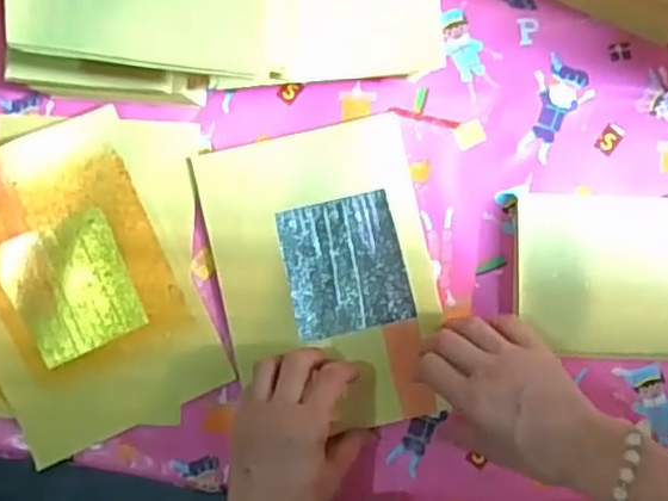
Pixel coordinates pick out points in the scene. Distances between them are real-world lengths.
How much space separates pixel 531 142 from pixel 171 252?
289mm

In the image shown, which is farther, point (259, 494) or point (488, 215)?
point (488, 215)

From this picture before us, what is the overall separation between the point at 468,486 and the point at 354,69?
31.6 cm

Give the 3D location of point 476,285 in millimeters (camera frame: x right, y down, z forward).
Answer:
(108, 27, 554)

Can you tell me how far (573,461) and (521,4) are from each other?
13.59 inches

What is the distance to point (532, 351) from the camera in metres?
0.48

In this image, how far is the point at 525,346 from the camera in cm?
48.5

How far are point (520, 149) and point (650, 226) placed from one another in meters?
0.11

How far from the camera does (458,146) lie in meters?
0.56

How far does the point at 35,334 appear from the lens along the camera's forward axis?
0.56m

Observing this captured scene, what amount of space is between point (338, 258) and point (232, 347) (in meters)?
0.10

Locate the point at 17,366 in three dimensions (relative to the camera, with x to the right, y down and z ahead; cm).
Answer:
(-23.4, 8.6, 56.0)

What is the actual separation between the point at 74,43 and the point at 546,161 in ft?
1.12

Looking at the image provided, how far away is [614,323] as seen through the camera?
518 millimetres

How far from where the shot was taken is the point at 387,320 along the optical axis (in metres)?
0.55

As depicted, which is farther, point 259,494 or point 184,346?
point 184,346

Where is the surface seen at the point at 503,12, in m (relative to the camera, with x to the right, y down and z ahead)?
(0.133, -0.186, 0.567)

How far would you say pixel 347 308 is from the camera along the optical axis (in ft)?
1.82

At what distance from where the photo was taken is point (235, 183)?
571 mm

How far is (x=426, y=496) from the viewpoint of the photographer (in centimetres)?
54.3
